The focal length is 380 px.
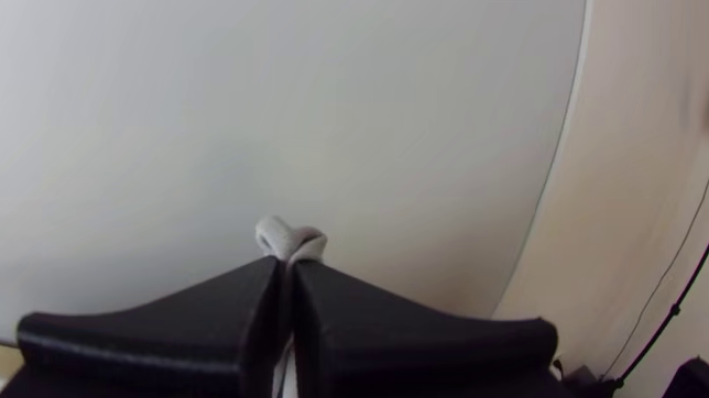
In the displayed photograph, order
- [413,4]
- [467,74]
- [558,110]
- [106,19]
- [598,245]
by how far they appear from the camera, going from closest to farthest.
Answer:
[106,19] → [413,4] → [467,74] → [558,110] → [598,245]

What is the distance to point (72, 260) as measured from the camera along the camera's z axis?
403 mm

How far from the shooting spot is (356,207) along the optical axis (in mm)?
499

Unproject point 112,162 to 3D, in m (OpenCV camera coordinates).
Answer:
(-0.271, -0.038, 0.364)

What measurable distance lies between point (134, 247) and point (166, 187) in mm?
103

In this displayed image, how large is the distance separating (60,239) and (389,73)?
0.47 m

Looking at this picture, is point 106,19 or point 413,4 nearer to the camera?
point 106,19

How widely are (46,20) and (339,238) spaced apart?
454 mm

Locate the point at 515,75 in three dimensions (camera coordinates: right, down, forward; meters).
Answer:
(0.237, -0.168, 0.486)

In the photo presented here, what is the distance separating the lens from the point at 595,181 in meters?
0.68

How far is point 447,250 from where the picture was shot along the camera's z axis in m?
0.60

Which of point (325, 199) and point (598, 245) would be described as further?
point (598, 245)

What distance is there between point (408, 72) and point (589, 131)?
1.335 ft

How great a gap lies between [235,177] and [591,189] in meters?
0.69

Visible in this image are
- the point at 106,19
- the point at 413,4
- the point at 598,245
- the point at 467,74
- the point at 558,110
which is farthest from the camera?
the point at 598,245

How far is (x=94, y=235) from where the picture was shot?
1.307 feet

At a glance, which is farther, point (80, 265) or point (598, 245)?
point (598, 245)

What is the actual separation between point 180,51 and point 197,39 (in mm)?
22

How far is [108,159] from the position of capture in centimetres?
36.1

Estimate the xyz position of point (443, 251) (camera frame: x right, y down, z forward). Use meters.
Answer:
(0.145, 0.085, 0.602)

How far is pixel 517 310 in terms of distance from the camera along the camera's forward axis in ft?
2.59

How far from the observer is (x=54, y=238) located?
0.38 metres

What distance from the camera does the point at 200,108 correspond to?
37.1 centimetres
